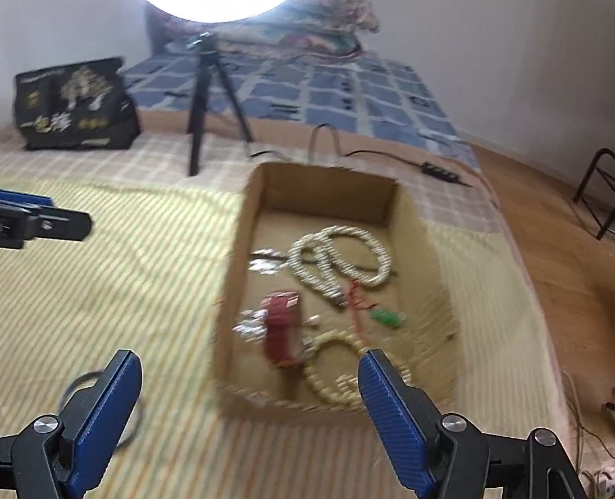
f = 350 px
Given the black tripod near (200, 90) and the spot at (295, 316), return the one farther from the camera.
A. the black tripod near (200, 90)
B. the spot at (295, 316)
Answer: A
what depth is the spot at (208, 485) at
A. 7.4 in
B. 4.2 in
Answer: A
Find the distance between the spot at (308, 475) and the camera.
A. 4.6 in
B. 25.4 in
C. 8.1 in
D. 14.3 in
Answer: C
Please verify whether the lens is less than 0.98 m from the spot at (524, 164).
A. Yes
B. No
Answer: B
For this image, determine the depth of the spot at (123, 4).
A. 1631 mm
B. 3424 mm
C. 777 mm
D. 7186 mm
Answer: C
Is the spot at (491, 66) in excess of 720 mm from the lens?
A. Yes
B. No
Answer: A
